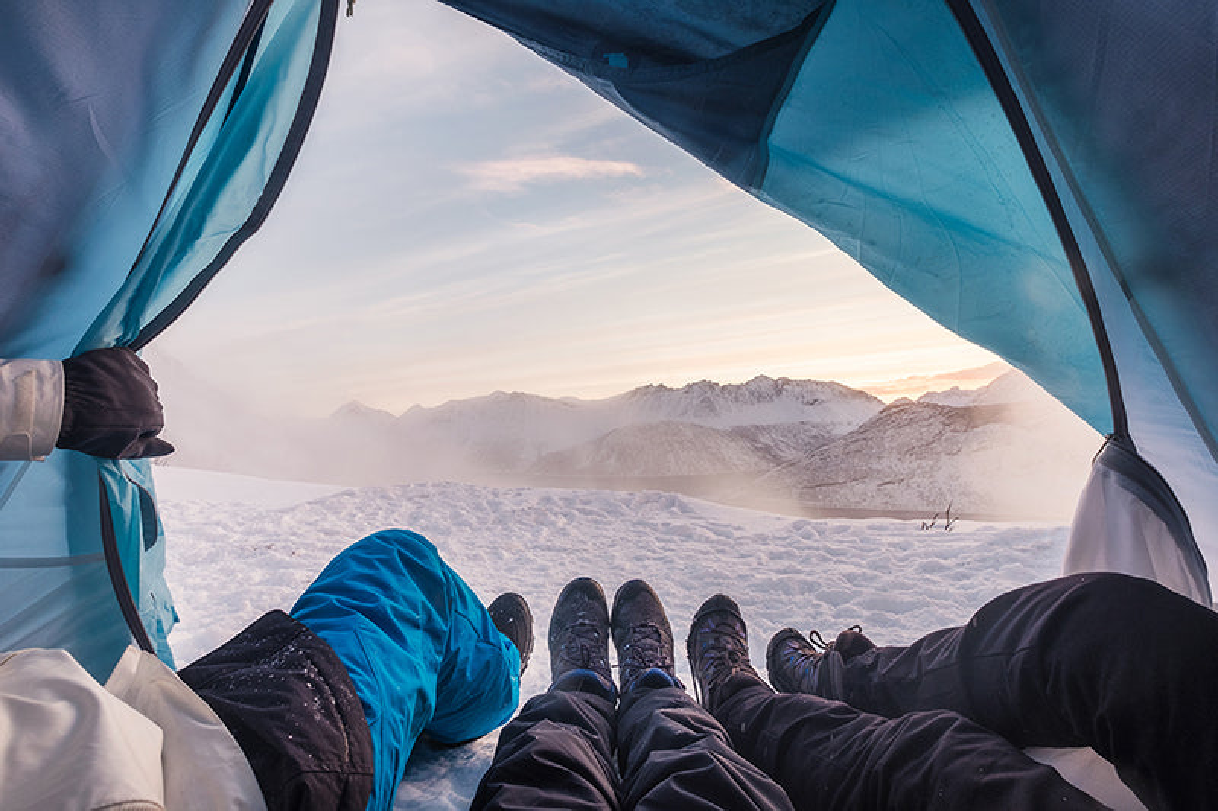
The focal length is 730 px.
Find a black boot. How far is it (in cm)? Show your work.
Location: (580, 635)
Opposite edges: (580, 577), (580, 688)
Span in pixels = 688 − 577 = 111 px
Physical span ≈ 21.1 cm
Depth = focal length × physical span / span in pixels = 730 × 21.1 / 111 = 138.8 cm
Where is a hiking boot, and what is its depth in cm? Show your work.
Location: (643, 638)
Opposite edges: (632, 580), (652, 686)
Span in pixels = √((652 − 632)² + (686 − 580)²) = 108 px
Physical span ≈ 20.4 cm
Depth = focal length × physical span / span in pixels = 730 × 20.4 / 108 = 137.9 cm
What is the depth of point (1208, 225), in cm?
75.5
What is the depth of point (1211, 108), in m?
0.731
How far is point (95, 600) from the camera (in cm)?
116.0
